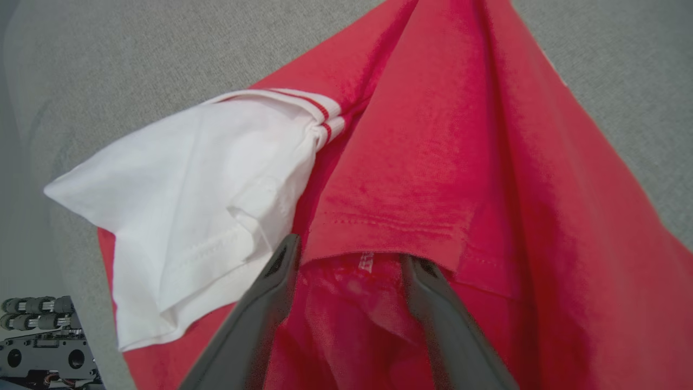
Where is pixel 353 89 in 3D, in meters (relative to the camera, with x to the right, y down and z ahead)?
(0.004, -0.048, 0.122)

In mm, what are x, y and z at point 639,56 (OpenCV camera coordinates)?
(187, -88, 159)

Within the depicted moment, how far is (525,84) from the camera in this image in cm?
10.0

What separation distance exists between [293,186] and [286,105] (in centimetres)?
3.8

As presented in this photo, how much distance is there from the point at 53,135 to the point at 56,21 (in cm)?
10.0

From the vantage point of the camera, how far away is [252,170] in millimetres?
108

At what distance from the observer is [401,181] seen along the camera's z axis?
99 millimetres

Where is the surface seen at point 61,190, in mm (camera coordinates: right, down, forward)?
(-123, -2, 112)

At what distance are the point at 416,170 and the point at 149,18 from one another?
0.672ft

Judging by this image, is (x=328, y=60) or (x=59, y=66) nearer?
(x=328, y=60)

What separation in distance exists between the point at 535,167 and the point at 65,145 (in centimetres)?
24.5

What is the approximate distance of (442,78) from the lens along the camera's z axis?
0.368 feet

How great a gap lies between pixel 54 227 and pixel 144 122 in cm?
7.8

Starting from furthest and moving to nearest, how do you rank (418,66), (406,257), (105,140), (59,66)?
(59,66) → (105,140) → (418,66) → (406,257)

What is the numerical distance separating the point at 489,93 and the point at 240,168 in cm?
10.9

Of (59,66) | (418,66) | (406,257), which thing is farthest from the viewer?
(59,66)

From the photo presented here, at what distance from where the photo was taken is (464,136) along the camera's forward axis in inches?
4.29

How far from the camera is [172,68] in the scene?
0.522 ft

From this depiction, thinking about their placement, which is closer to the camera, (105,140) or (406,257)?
(406,257)

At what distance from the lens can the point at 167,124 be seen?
0.113m

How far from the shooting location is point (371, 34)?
13.1 centimetres

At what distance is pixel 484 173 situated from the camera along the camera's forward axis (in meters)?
0.109
